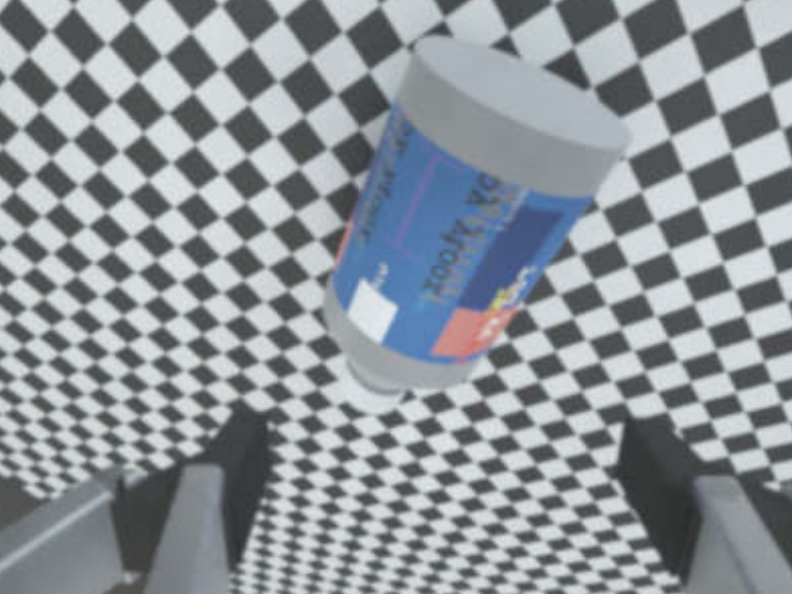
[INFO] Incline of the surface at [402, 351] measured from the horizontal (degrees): 5
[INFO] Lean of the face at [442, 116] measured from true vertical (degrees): 51
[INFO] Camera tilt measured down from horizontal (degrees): 51
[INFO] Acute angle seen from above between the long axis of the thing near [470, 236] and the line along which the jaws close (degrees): 70
